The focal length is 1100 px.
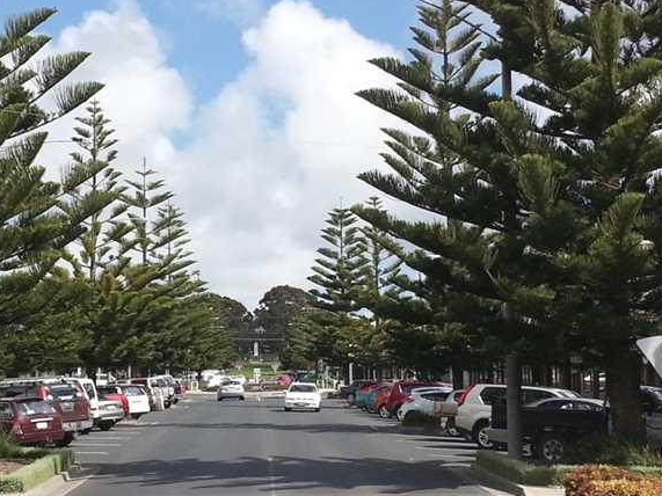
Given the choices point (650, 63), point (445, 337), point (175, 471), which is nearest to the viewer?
point (650, 63)

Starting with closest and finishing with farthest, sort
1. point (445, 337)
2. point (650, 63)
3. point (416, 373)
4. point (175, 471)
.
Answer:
1. point (650, 63)
2. point (175, 471)
3. point (445, 337)
4. point (416, 373)

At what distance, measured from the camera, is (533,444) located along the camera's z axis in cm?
2231

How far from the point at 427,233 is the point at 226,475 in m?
5.77

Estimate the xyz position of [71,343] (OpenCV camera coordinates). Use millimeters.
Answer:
(-6746, 2481, 28380)

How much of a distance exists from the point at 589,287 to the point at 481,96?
420cm

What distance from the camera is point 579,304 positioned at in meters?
18.0

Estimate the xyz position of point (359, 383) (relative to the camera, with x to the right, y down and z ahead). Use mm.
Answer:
(1542, 7178, 58537)

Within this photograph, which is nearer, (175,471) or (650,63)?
(650,63)

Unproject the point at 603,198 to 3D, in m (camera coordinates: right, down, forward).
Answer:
(4.45, -0.80, 18.33)

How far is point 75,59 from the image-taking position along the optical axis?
797 inches

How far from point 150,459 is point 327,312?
179 ft

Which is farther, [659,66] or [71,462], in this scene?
[71,462]

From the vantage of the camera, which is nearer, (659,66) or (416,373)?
(659,66)

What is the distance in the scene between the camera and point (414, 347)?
133 ft

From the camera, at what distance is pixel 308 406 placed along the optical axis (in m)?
50.7

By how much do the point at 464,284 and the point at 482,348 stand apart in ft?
7.25

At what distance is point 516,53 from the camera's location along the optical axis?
20.0m

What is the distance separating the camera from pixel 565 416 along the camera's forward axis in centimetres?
2235

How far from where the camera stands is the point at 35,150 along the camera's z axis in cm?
1996

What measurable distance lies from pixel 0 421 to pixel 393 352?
82.0ft

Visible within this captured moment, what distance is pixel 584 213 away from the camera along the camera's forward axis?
18.5 meters

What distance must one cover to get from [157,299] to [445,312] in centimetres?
3483
